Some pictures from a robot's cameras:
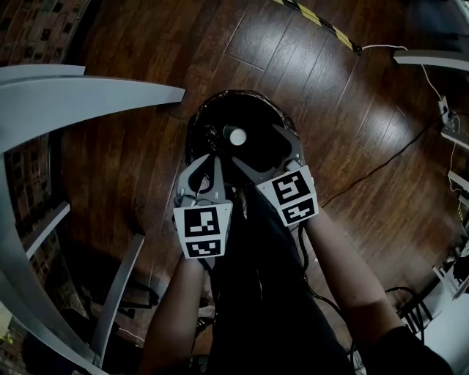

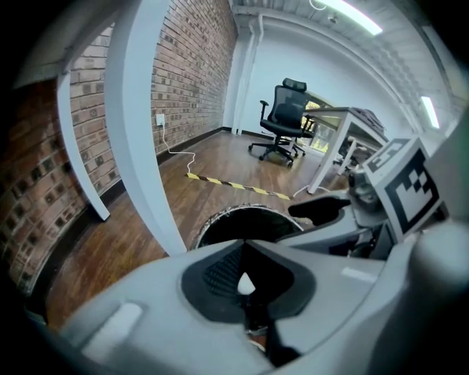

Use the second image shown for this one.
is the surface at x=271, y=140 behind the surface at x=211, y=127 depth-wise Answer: yes
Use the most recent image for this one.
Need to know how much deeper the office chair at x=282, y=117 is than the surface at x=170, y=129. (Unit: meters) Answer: 0.51
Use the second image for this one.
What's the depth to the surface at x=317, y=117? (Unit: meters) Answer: 1.12
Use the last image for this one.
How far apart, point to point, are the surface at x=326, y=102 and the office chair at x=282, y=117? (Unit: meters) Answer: 1.81
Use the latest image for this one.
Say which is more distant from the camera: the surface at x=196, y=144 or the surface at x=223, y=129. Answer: surface at x=223, y=129
